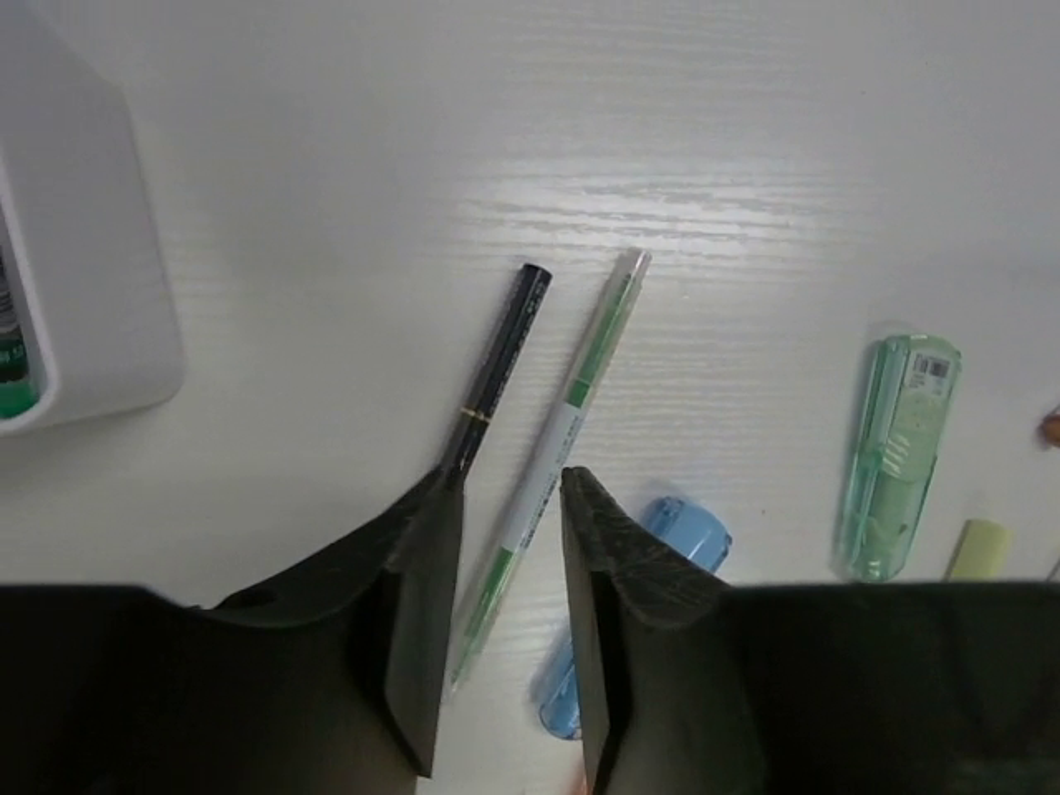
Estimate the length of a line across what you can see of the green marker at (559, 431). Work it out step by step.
Real size ≈ 14.7 cm
Endpoints: (449, 680), (640, 252)
Apparent size = √((640 − 449)² + (680 − 252)²) = 469 px
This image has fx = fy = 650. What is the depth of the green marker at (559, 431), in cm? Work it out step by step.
Depth = focal length × real size / apparent size = 650 × 14.7 / 469 = 20.4 cm
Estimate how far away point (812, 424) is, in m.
0.220
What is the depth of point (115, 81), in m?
0.175
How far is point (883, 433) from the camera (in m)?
0.214
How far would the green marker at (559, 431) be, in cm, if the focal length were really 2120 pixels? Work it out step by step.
Depth = focal length × real size / apparent size = 2120 × 14.7 / 469 = 66.4 cm
